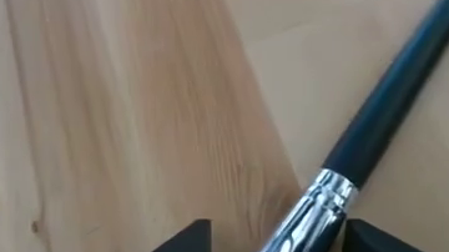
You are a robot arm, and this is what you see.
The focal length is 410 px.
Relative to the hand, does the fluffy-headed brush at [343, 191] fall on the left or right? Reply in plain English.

With the gripper as reference, the fluffy-headed brush at [343, 191] sits to the right.

